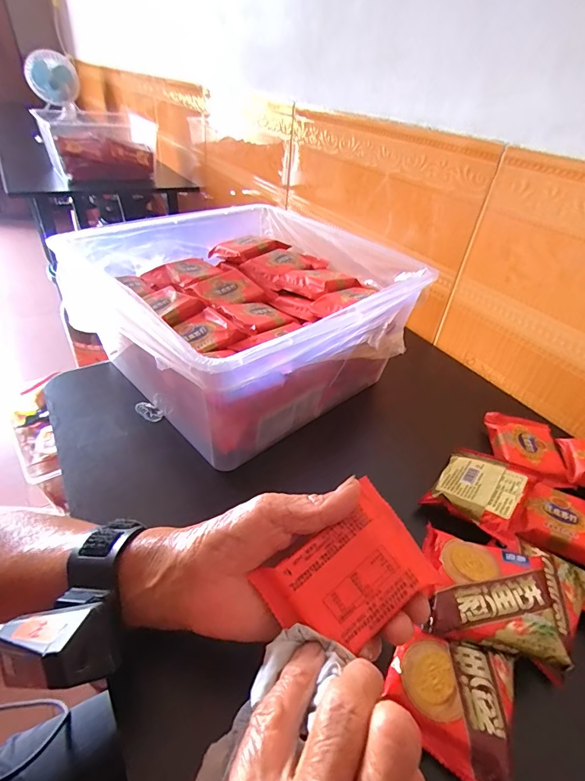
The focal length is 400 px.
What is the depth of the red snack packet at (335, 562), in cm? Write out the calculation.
Edges: (281, 628), (404, 524)
Physical size ≈ 9.2 cm
Size in the image = √((404 − 281)² + (628 − 524)²) = 161 px
Distance from the camera = focal length × physical size / size in the image = 400 × 9.2 / 161 = 22.9 cm
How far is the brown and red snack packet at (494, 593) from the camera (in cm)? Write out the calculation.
Edges: (422, 550), (584, 588)
Physical size ≈ 11.5 cm
Size in the image = √((584 − 422)² + (588 − 550)²) = 166 px
Distance from the camera = focal length × physical size / size in the image = 400 × 11.5 / 166 = 27.7 cm
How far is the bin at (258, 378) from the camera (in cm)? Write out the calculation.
Edges: (56, 277), (437, 277)
Physical size ≈ 44.6 cm
Size in the image = 437 − 56 = 381 px
Distance from the camera = focal length × physical size / size in the image = 400 × 44.6 / 381 = 46.8 cm
